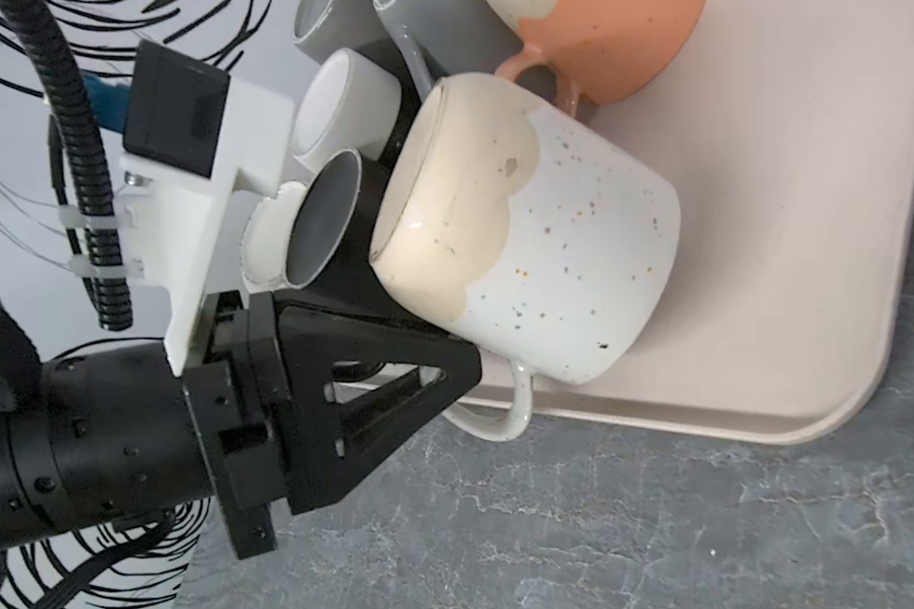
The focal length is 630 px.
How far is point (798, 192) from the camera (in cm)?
24.9
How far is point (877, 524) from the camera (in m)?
0.199
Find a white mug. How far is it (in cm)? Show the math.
Position in the image: (350, 103)
Endpoints: (318, 170), (375, 64)
Apparent span = √((375 - 318)² + (170 - 64)²) = 120 px
Actual span ≈ 6.7 cm
Distance = focal length × actual span / apparent span = 630 × 6.7 / 120 = 35.2 cm
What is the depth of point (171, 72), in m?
0.182
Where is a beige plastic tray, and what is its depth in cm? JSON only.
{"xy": [784, 115], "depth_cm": 26.4}
